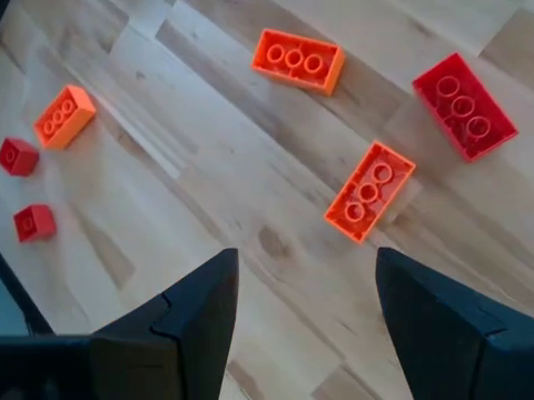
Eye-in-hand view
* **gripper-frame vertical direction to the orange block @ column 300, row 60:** up
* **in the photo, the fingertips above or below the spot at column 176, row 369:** above
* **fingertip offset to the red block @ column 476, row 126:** right 113 mm; up 21 mm; forward 131 mm
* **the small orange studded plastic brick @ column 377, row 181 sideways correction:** right 56 mm
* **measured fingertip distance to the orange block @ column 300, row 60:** 200 mm
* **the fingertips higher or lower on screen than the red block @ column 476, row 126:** lower
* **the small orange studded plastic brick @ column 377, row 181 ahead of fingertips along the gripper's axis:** 137 mm
